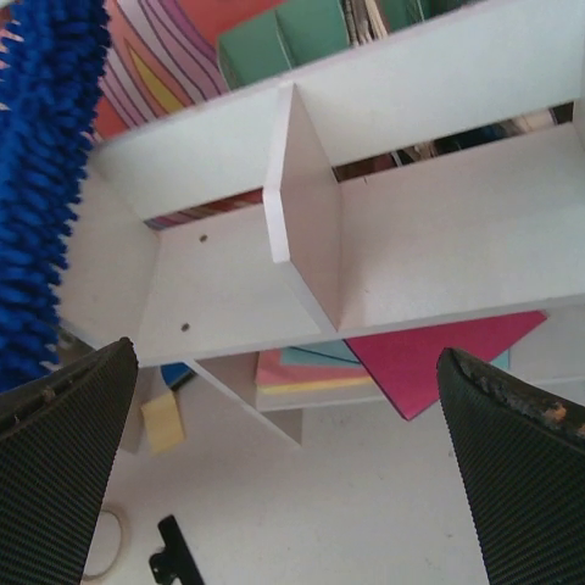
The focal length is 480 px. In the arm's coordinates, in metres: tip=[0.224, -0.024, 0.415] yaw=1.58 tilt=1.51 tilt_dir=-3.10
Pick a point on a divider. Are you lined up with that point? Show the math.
Divider: at (301, 194)
Going straight down, the gripper lands at: (457, 553)
Offset right in the picture: about -0.025 m
Offset up in the picture: about 0.159 m
Picture right, in the arm's axes = (cos(yaw), sin(yaw)) = (cos(1.58), sin(1.58)) = (-0.009, 1.000)
Picture up, in the arm's axes = (-sin(yaw), cos(yaw)) = (-1.000, -0.009)
Move = offset right * picture right + offset up * picture up = -0.025 * (-0.009, 1.000) + 0.159 * (-1.000, -0.009) = (-0.159, -0.026) m
Goal = tip + move = (0.224, -0.024) + (-0.159, -0.026) = (0.065, -0.050) m
Distance to move = sqrt((-0.159)^2 + (-0.026)^2) = 0.161 m
Lined up (within 0.02 m)? 0.161 >= 0.02, so no
